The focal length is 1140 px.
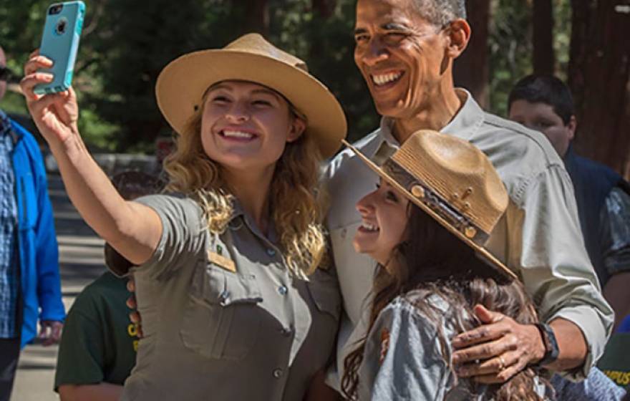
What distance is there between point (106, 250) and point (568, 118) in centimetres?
277

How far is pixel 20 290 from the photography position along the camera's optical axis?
5352 millimetres

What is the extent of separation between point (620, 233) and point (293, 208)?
7.42 ft

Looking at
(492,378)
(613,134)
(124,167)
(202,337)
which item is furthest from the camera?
(124,167)

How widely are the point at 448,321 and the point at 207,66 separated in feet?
4.03

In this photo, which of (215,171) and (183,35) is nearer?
(215,171)

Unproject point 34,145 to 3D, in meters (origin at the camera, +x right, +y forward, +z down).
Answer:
(-1.37, 5.55, -0.27)

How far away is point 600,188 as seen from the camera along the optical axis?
530cm

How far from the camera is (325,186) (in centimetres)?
366

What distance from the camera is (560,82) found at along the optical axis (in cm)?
562

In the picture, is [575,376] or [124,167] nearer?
[575,376]

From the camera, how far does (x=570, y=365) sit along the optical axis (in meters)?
2.90

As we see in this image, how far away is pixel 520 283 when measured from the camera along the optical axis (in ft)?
9.52

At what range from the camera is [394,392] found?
2.53 meters

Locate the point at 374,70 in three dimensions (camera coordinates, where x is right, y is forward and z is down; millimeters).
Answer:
(177, 3408, -389)

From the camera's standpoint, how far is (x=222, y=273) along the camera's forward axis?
10.4ft

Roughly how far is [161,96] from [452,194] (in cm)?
127

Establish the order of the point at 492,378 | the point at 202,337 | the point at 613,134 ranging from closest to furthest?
the point at 492,378 < the point at 202,337 < the point at 613,134

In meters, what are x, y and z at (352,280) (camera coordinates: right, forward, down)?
(0.11, 3.45, 0.24)

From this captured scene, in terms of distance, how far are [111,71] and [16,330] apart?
22.6m

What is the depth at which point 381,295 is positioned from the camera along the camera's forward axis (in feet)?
9.48

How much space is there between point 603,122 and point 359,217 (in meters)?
5.66

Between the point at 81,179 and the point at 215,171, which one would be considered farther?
the point at 215,171
